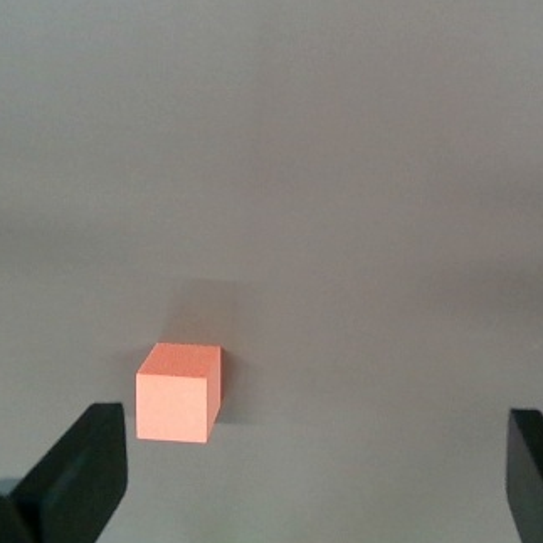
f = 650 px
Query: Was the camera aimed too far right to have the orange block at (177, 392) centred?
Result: yes
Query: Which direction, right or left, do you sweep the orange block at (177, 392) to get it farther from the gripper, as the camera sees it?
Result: left
